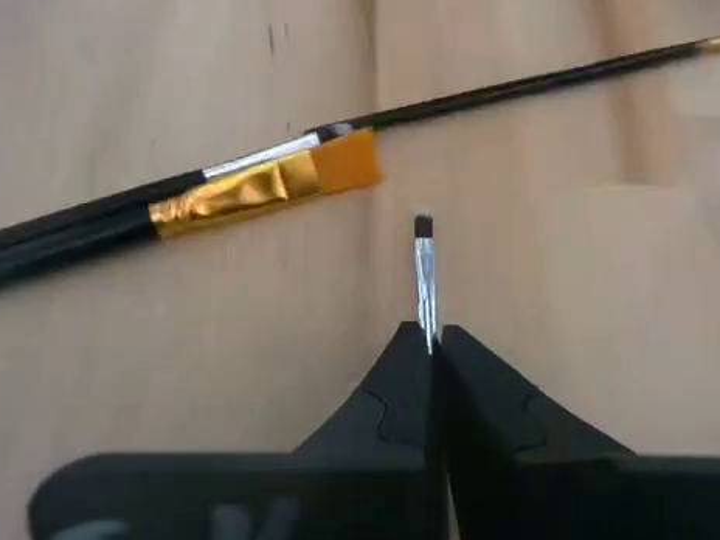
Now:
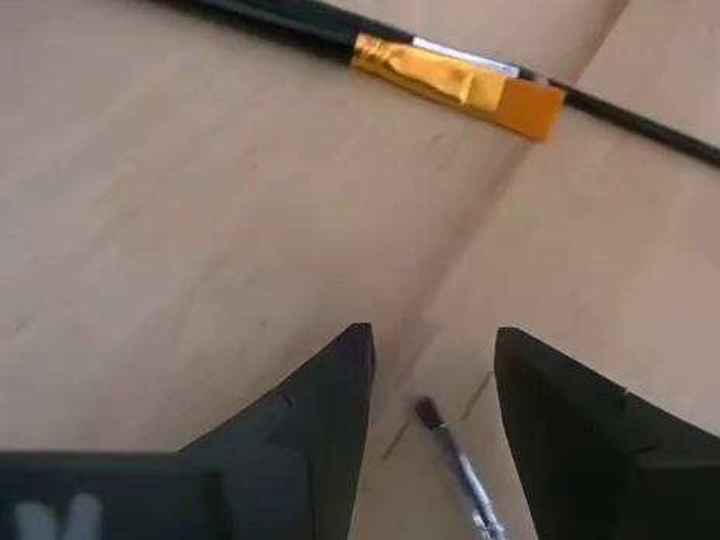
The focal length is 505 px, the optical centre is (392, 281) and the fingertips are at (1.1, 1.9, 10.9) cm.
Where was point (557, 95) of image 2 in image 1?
[366, 134]
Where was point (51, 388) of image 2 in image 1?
out of view
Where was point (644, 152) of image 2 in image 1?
[475, 122]
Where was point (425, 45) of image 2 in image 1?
[217, 173]
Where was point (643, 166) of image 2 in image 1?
[483, 137]
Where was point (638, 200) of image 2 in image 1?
[498, 171]
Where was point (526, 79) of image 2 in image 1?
[330, 139]
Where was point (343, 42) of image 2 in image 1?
[144, 224]
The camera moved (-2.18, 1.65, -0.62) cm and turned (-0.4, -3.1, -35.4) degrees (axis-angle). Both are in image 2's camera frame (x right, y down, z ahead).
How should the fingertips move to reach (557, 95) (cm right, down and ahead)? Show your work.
In image 1: (366, 134)
Lens distortion: small
With the camera's turn undone = (366, 134) rotated by (0.4, 3.1, 35.4) degrees = (483, 150)
Disparity in x = 483 - 557 = -74 px
Pixels from centre = 483 - 392 = 91 px
Depth = (focal length * move right - pixels from centre * move ahead) / disparity = (505 * (-2.18) - 91 * (-0.62)) / (-74) = (-1100.9 - (-56.42)) / (-74) = -1044.48 / (-74) = 14.1 cm
Right of the camera = (x - centre x) * depth / focal length = (557 - 392) * 14.1 / 505 = 4.6 cm
Down from the camera = (y - centre y) * depth / focal length = (95 - 281) * 14.1 / 505 = -5.2 cm
From the fingertips = (right, down, depth) - fingertips = (4.6, -5.2, 14.1) - (1.1, 1.9, 10.9) = (3.5, -7.1, 3.2) cm
Would closing now pinch that exact spot? no
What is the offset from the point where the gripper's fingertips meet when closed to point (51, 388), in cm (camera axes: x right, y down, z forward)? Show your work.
In image 1: out of view, so can't triangulate
Depth ~ 9.4 cm
Right of the camera = (x - centre x) * depth / focal length = (51 - 392) * 9.4 / 505 = -6.3 cm
Down from the camera = (y - centre y) * depth / focal length = (388 - 281) * 9.4 / 505 = 2.0 cm
From the fingertips = (right, down, depth) - fingertips = (-6.3, 2.0, 9.4) - (1.1, 1.9, 10.9) = (-7.4, 0.1, -1.5) cm
Would closing now pinch that exact spot? no
